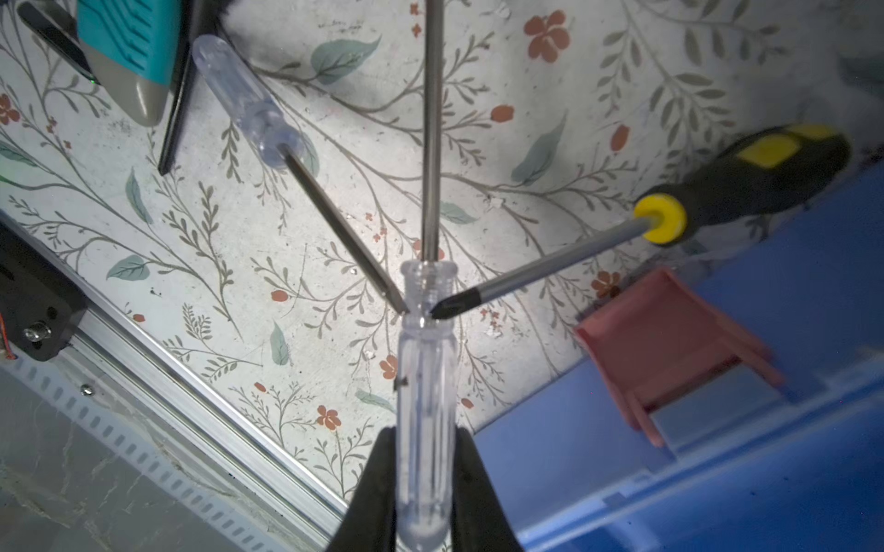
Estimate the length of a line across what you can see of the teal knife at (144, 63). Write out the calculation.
Physical size ≈ 3.3 cm
Opposite edges: (88, 63), (176, 63)
Size in pixels = 176 - 88 = 88 px
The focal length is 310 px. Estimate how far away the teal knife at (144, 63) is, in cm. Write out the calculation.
Depth = focal length × physical size / size in pixels = 310 × 3.3 / 88 = 11.6 cm
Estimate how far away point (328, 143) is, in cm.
14.6
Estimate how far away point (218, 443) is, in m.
0.237
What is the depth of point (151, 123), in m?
0.134
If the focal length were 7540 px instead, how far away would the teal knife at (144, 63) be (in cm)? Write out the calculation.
Depth = focal length × physical size / size in pixels = 7540 × 3.3 / 88 = 282.8 cm
